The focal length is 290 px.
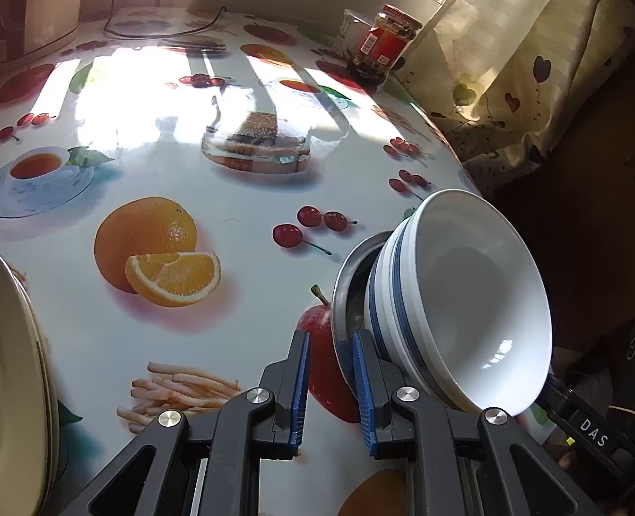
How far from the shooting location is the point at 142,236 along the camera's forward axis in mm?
147

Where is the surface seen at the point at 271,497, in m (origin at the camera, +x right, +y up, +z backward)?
(-0.025, -0.119, -0.107)

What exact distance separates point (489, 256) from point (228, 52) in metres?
0.363

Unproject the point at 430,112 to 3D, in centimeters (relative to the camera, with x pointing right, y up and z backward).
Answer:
(23.8, 31.4, -53.5)

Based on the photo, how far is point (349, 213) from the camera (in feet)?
0.731

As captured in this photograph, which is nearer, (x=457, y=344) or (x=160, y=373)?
(x=160, y=373)

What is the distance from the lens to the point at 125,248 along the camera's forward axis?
139mm

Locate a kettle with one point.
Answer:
(47, 1)

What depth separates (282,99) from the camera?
0.880 ft

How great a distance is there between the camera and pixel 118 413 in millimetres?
99

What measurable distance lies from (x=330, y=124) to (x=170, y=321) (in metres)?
0.242

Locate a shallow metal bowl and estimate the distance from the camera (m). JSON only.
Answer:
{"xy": [348, 288], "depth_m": 0.136}

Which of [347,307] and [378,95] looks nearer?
[347,307]

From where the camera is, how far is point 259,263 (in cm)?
17.1

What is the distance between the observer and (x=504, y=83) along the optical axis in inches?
18.97

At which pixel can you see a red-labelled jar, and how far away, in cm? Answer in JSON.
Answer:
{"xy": [384, 42], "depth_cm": 32.3}

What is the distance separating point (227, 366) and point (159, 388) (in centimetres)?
3.7

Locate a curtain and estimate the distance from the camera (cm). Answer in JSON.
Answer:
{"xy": [521, 67], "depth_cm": 42.7}

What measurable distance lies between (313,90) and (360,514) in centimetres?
39.5

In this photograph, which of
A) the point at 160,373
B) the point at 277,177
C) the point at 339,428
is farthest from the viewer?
the point at 277,177

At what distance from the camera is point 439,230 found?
0.471 ft
